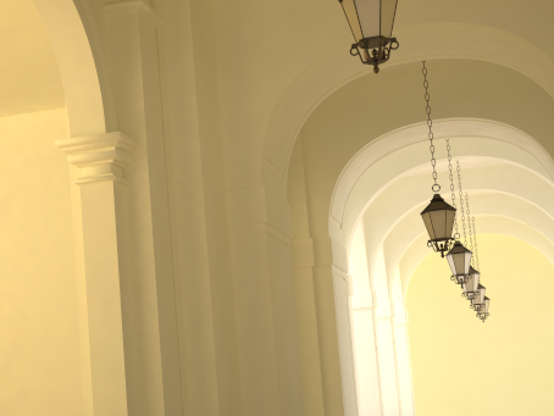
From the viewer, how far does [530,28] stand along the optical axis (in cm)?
1198

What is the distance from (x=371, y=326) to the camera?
2537 centimetres

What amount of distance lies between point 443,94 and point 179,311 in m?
7.15

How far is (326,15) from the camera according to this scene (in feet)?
41.1

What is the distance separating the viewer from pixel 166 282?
35.9 feet

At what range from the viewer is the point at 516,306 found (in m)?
37.5

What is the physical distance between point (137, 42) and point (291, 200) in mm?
6206

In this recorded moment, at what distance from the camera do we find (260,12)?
12.7 metres

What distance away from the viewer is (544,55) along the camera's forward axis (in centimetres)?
1197

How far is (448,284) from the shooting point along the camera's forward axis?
38.1 metres

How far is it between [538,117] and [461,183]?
9232mm

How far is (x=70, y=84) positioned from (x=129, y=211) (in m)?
1.38

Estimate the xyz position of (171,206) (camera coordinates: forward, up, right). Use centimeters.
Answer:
(1130, 1, -112)

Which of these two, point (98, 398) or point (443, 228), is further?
point (443, 228)

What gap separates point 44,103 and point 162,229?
743cm

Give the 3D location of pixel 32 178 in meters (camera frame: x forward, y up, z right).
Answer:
(17.99, 0.49, -4.14)

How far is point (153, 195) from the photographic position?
10.9m

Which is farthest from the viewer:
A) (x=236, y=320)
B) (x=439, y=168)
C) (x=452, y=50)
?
(x=439, y=168)

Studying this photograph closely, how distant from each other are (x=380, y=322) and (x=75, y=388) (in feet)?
44.0

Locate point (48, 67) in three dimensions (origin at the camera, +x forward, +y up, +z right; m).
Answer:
(15.95, 2.08, -3.41)

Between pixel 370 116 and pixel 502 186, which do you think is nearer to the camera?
pixel 370 116

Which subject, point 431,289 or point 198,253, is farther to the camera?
point 431,289

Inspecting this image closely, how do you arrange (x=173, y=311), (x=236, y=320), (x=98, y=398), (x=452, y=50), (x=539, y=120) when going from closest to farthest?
1. (x=98, y=398)
2. (x=173, y=311)
3. (x=236, y=320)
4. (x=452, y=50)
5. (x=539, y=120)
